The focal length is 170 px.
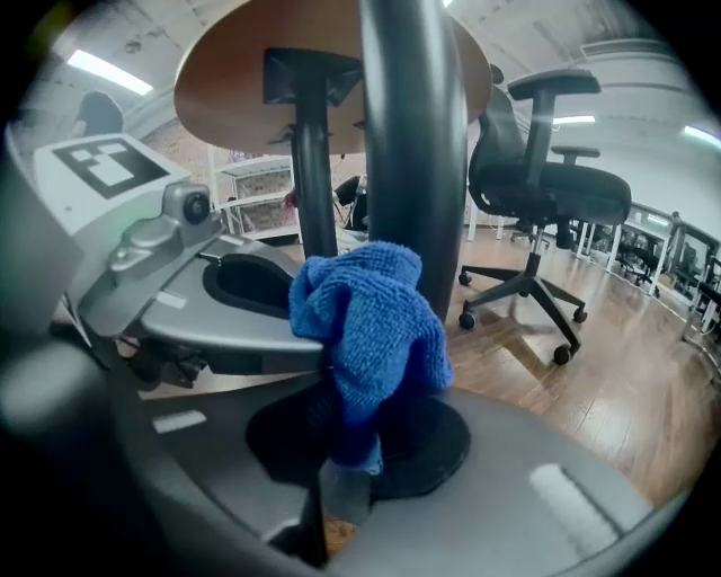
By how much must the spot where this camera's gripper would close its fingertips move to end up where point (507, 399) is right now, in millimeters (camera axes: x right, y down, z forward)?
(339, 209, 175)

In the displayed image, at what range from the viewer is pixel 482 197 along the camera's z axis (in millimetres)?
522

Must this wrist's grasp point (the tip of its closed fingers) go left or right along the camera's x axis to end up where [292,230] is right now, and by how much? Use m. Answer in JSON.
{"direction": "left", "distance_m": 0.856}

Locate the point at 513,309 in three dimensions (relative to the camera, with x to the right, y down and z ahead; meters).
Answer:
(0.626, 0.096, 0.580)

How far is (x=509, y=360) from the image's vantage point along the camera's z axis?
1.232 feet

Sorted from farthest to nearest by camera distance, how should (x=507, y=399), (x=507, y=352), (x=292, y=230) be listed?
1. (x=292, y=230)
2. (x=507, y=352)
3. (x=507, y=399)

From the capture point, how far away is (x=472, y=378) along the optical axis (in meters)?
0.36

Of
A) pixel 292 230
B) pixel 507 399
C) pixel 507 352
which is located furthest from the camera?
pixel 292 230

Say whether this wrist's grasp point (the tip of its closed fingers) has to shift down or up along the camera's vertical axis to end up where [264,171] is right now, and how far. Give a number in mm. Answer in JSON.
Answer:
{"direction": "up", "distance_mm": 1657}

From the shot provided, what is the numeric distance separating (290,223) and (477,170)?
2.44m

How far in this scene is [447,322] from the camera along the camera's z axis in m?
0.56

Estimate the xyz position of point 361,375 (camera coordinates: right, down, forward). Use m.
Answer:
(-0.001, 0.039, 0.070)

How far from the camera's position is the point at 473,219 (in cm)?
151.0

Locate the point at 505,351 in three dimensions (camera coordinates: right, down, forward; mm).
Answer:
(422, 193, 407)

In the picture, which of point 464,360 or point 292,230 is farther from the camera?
point 292,230

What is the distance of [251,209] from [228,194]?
1.448 feet

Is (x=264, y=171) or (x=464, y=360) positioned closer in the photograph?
(x=464, y=360)

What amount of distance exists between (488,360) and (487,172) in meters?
0.57

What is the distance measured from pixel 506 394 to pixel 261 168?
2.84m

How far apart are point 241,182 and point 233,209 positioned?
1.326ft

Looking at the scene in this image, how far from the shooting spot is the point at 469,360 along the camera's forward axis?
40.7cm

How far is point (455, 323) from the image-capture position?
0.55 meters

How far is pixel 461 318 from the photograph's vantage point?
1.711 ft

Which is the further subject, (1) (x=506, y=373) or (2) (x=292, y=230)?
(2) (x=292, y=230)

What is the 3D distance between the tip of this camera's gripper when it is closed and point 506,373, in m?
0.48

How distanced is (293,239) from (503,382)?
234.8cm

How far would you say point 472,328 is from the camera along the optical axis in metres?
0.52
